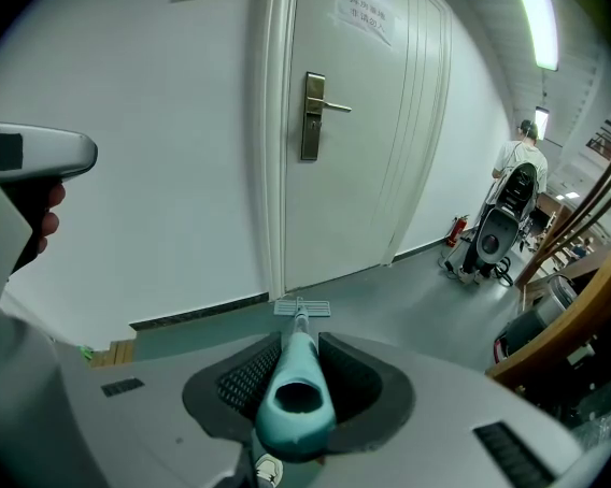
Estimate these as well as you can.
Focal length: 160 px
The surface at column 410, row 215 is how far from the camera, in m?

1.264 metres.

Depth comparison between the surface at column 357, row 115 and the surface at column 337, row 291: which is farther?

The surface at column 337, row 291.

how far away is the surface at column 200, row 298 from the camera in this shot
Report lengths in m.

0.872 metres.

